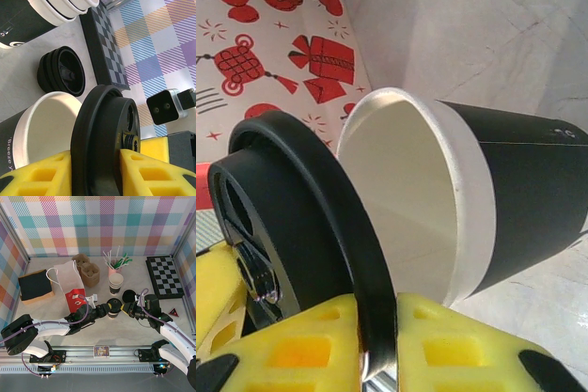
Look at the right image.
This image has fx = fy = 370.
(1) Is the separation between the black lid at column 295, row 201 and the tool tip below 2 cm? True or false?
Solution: False
